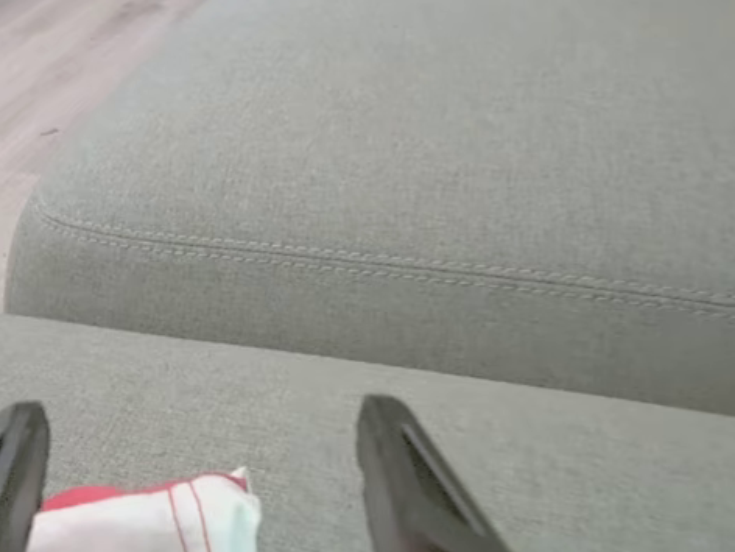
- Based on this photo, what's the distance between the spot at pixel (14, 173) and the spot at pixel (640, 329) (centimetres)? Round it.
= 104
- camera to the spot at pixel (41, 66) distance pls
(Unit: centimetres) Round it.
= 153
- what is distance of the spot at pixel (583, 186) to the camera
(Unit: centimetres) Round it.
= 42
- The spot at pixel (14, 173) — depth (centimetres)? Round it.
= 116
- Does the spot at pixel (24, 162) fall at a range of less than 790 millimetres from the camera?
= no
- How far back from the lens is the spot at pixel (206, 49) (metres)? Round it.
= 0.56
